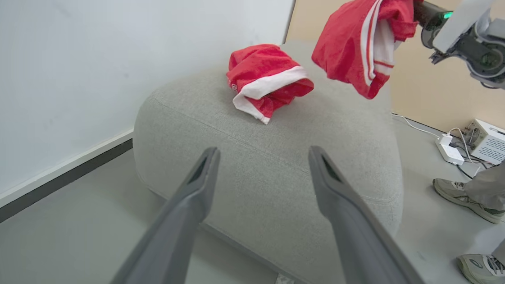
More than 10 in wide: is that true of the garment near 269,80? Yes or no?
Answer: No.
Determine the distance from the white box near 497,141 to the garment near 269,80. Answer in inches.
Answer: 60.0 in.
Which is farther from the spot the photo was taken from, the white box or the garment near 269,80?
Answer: The white box.
